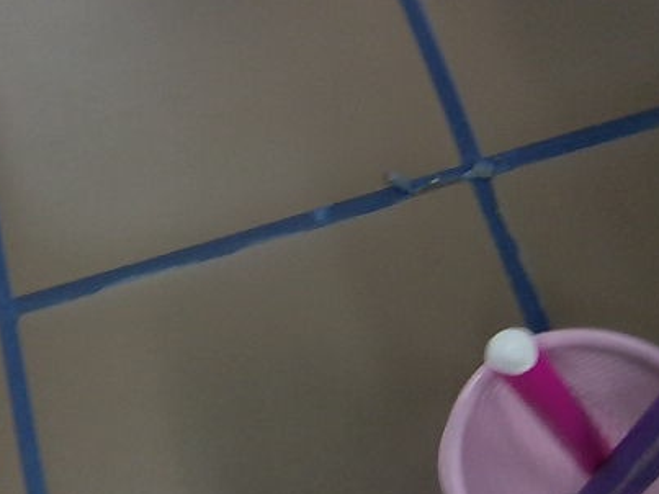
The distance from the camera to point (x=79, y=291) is 380 millimeters.
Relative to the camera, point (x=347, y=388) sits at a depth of 370 millimeters.
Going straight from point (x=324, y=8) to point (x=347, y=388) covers 195 millimeters.
